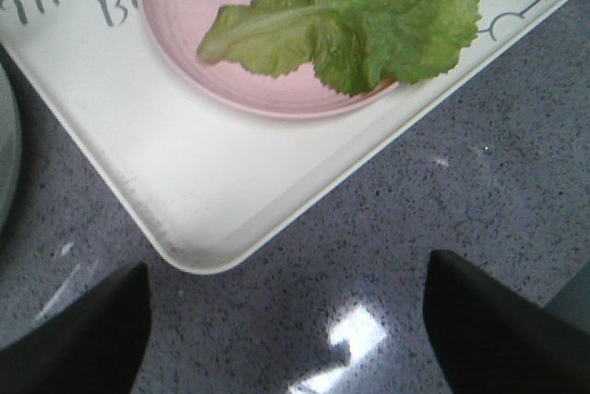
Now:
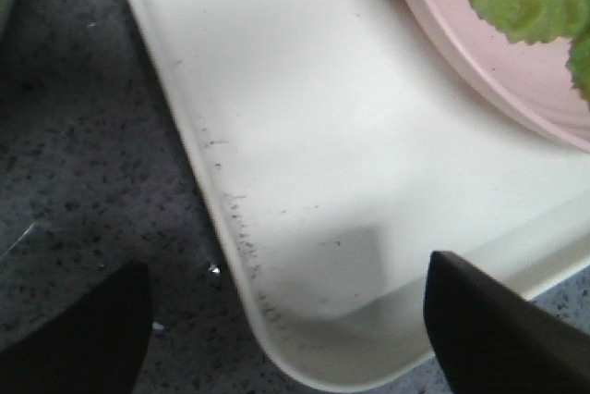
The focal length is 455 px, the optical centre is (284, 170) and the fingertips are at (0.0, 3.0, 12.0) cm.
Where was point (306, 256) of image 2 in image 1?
[191, 218]
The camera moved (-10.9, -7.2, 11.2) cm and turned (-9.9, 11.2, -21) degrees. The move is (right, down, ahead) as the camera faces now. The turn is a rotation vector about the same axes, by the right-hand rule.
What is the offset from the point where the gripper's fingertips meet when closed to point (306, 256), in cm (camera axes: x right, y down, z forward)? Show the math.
In image 1: (191, 218)
Lens distortion: small
With the camera's turn undone = (191, 218) rotated by (9.9, -11.2, 21) degrees = (97, 85)
Shift in x = 97 - 306 = -209 px
Pixels from centre = 97 - 284 = -187 px
Depth = (focal length * move right - pixels from centre * move ahead) / shift = (455 * (-10.9) - (-187) * 11.2) / (-209) = (-4959.5 - (-2094.4)) / (-209) = -2865.1 / (-209) = 13.7 cm
Right of the camera = (x - centre x) * depth / focal length = (306 - 284) * 13.7 / 455 = 0.7 cm
Down from the camera = (y - centre y) * depth / focal length = (256 - 170) * 13.7 / 455 = 2.6 cm
From the fingertips = (right, down, depth) - fingertips = (0.7, 2.6, 13.7) - (0.0, 3.0, 12.0) = (0.7, -0.4, 1.7) cm
Would the fingertips close on that exact spot? no
